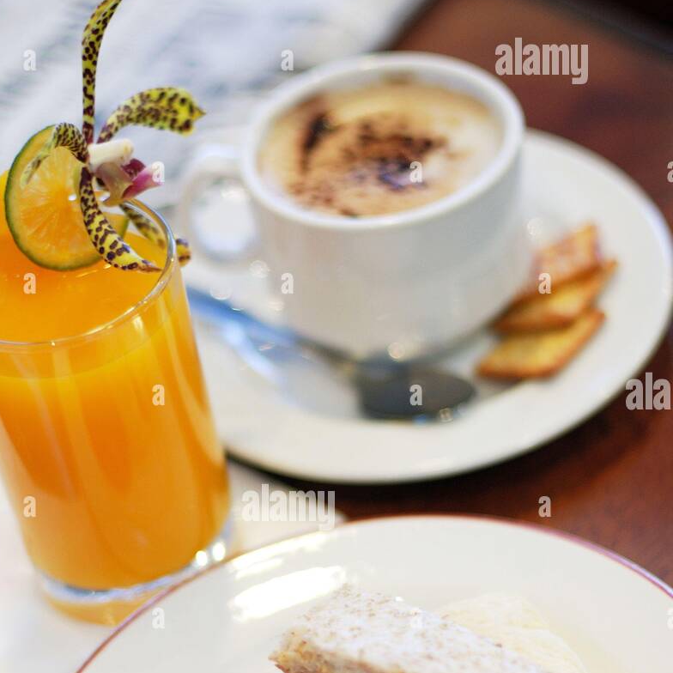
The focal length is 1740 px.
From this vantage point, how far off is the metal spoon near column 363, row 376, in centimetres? The depth is 56.3 centimetres.
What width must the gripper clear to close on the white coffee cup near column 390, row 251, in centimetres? Just about 9.5 centimetres.
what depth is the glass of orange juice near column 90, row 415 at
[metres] Its depth is about 0.475 metres.
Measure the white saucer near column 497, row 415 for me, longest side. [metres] That's around 0.150 metres.
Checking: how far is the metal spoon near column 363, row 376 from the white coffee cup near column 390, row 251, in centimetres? ~5.1 centimetres
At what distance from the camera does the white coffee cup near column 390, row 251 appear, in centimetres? 52.5 centimetres from the camera.
